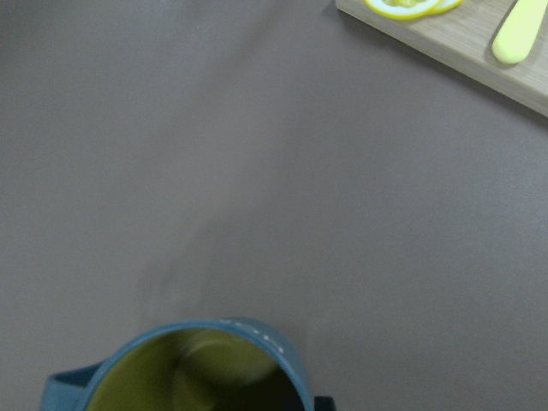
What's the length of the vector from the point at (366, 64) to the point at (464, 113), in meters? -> I'd say 0.076 m.
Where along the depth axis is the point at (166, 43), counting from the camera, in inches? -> Estimated at 12.6 in.
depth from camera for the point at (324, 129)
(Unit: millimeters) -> The point at (324, 129) sits about 279 mm away.
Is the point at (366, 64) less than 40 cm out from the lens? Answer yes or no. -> Yes
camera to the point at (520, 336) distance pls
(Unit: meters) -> Around 0.225 m.
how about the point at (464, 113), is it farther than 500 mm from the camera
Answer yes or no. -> No
